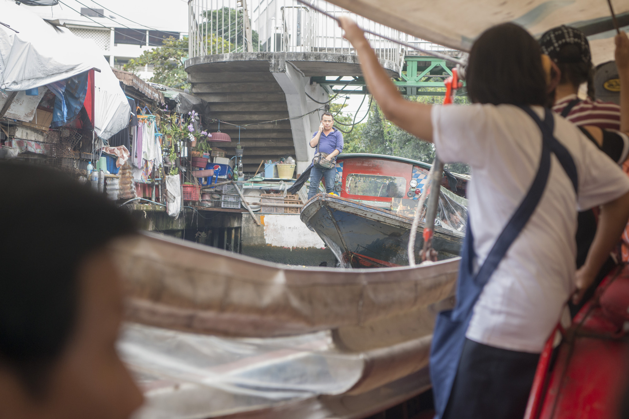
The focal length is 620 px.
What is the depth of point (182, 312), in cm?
320.4
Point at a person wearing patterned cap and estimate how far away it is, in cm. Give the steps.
Pixel: (576, 75)
Edges: (555, 28), (599, 127)
Size in pixels = sqrt((599 - 555)^2 + (127 - 28)^2) = 108 px
True size ≈ 67.9 cm
Depth = focal length * true size / size in pixels = 620 * 67.9 / 108 = 389.8 cm
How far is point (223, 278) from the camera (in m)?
3.297
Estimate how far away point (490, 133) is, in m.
3.415
